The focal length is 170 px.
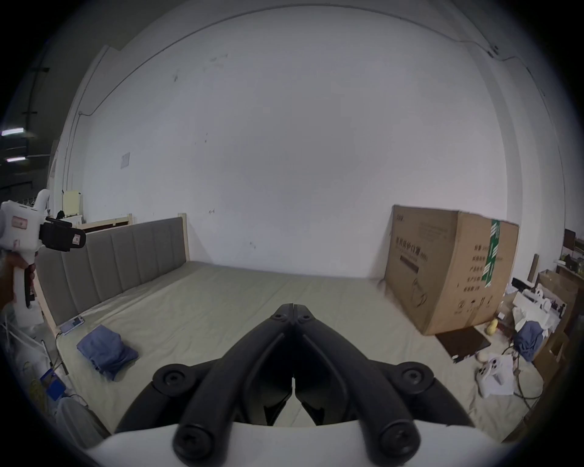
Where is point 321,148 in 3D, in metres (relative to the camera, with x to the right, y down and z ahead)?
(0.188, -0.536, 0.991)

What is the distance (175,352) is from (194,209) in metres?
1.07

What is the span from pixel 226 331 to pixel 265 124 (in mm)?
1196

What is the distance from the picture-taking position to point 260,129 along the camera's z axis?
1.02 meters

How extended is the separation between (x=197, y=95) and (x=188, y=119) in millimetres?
251

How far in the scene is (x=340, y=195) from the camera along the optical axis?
102.9 cm

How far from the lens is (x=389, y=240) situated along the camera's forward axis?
3.370 feet

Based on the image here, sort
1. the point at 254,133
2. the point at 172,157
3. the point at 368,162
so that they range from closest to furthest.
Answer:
the point at 368,162, the point at 254,133, the point at 172,157

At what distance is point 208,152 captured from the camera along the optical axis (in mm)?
1107

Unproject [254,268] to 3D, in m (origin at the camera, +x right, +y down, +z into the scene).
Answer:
(-0.268, 0.249, 1.210)

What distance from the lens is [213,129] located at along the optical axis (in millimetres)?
1068

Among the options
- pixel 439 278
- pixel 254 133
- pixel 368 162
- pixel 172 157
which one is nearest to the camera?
pixel 439 278

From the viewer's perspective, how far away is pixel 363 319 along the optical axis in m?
0.64

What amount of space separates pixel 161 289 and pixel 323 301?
887 mm

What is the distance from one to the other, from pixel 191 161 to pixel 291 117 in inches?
32.42

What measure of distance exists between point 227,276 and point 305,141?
0.99 meters

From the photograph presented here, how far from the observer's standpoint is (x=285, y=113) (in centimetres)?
97.8

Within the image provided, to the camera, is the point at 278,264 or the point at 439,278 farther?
the point at 278,264

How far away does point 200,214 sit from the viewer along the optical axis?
120.3 cm

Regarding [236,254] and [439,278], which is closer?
[439,278]

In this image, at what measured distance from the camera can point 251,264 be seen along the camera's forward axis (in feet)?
3.94

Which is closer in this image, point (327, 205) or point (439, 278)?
point (439, 278)

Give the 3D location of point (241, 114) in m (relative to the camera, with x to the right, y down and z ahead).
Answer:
(-0.356, -0.854, 1.019)
